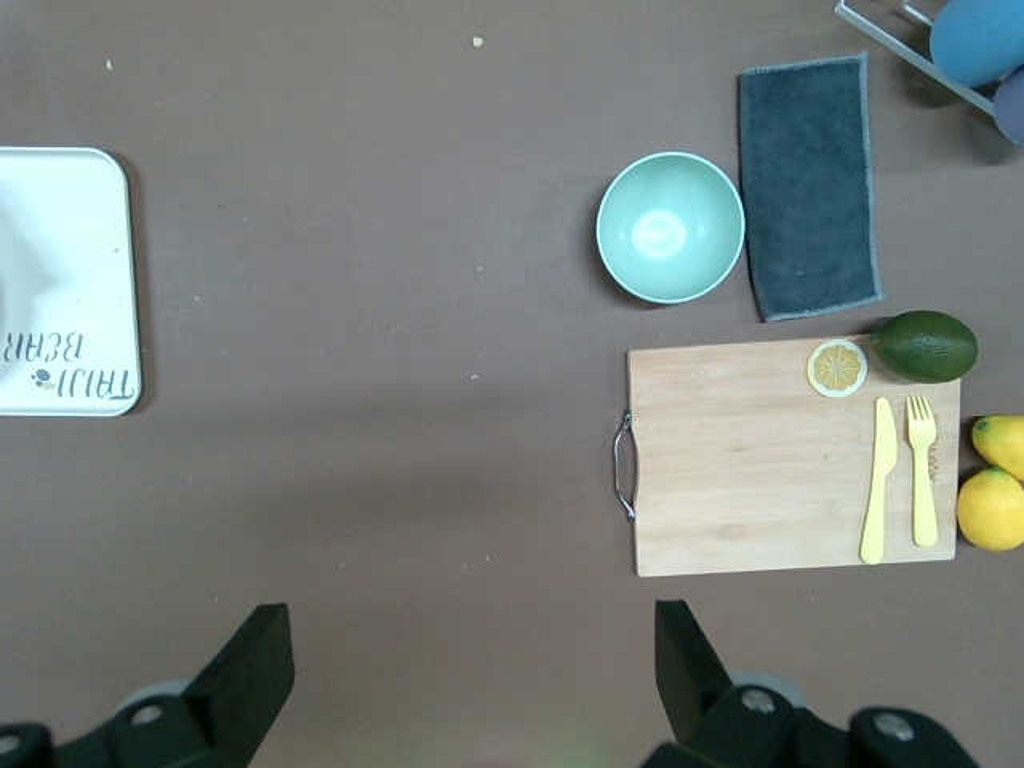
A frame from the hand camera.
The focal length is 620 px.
Looking at the lemon slice at (837, 364), how wide is it? [inches] Answer in JSON.
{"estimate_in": 2.3}

How far are the lemon slice at (837, 364) and the plate at (69, 324) from each other? [inches] Answer in JSON.
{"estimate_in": 30.4}

How much distance separates the camera from the plate at (69, 324)? [inches] Answer in JSON.
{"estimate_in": 24.5}

please estimate depth for the lemon slice at (837, 364)
[inches] Answer in JSON.
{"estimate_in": 24.0}

